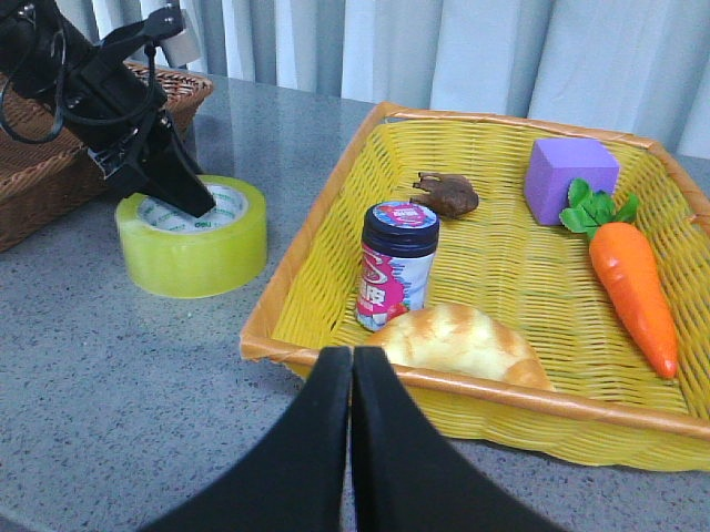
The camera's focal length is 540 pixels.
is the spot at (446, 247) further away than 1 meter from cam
No.
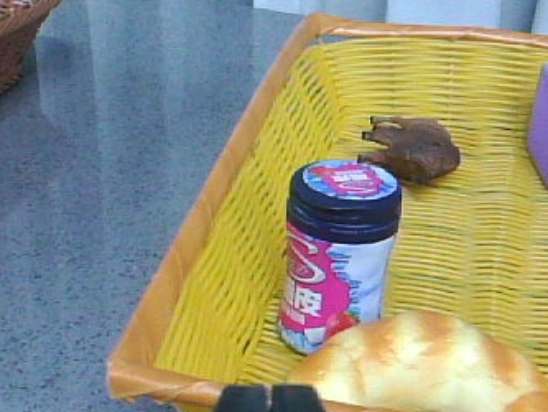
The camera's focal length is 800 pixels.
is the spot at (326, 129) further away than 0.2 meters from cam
Yes.
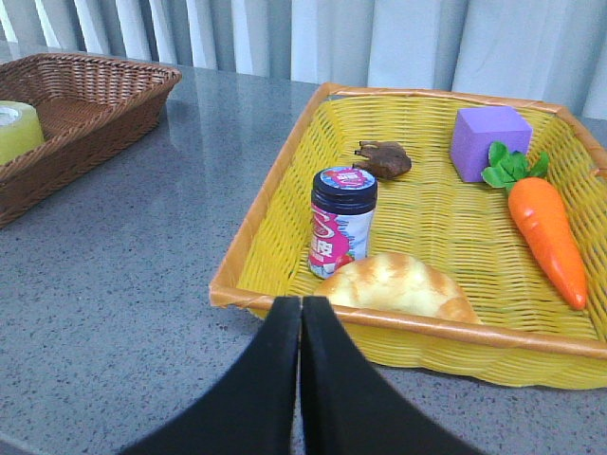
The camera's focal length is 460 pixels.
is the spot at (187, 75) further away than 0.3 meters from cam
Yes.
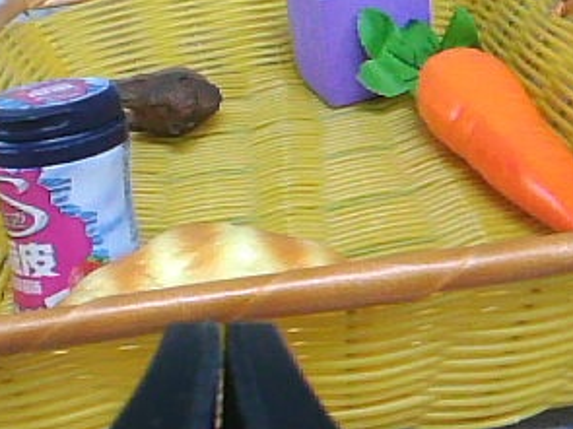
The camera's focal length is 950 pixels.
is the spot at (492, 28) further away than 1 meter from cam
No.
